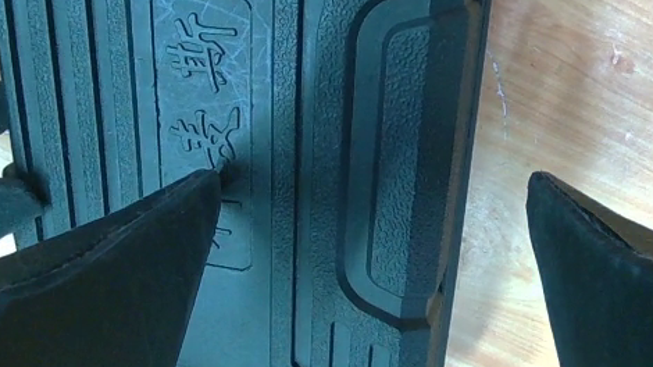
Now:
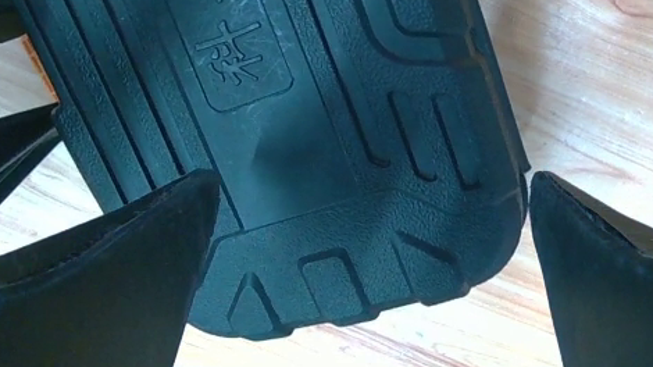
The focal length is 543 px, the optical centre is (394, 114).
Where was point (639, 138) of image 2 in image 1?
out of view
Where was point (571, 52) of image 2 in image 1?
out of view
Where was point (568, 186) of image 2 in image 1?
on the gripper
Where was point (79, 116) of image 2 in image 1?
moved
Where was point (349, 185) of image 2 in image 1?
moved
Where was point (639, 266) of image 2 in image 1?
on the gripper
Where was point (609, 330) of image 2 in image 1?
on the gripper
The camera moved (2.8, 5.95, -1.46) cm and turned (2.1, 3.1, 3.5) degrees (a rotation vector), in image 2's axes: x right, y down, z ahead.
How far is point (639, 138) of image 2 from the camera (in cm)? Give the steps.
Same point in image 1: out of view, so can't triangulate
Depth: about 22.1 cm
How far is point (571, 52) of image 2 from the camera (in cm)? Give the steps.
Same point in image 1: out of view, so can't triangulate
Depth: about 21.6 cm
